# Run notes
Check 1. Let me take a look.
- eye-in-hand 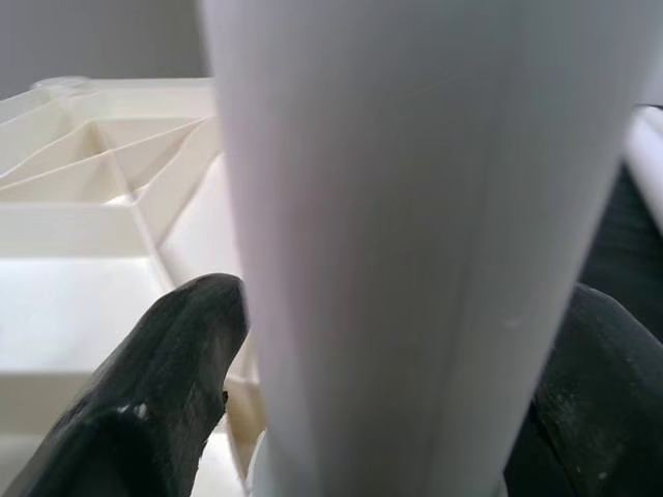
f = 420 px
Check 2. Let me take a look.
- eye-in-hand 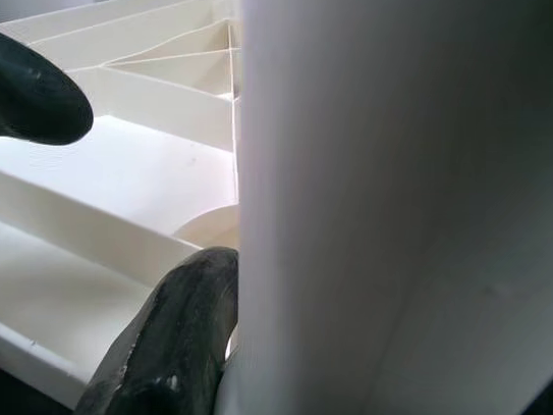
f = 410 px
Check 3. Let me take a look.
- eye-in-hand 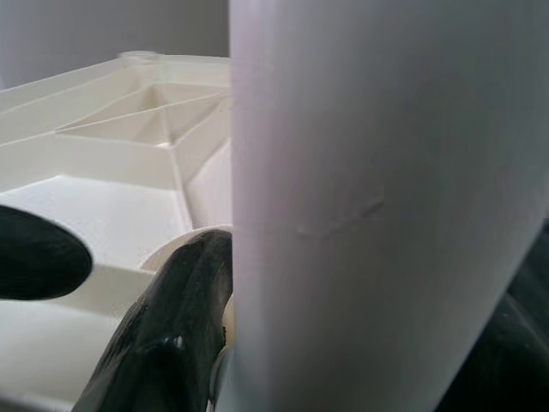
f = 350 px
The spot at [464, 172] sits 49 millimeters from the camera.
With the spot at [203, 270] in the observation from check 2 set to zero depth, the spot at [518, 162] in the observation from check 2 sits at -30 millimeters.
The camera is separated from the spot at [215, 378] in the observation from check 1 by 71 millimeters.
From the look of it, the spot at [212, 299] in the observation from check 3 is 67 millimeters from the camera.
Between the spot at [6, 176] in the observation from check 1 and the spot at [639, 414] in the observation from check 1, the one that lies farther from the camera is the spot at [6, 176] in the observation from check 1.
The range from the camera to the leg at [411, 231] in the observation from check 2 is 50 millimeters.
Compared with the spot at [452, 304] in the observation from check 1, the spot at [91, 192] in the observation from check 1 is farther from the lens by 221 millimeters.
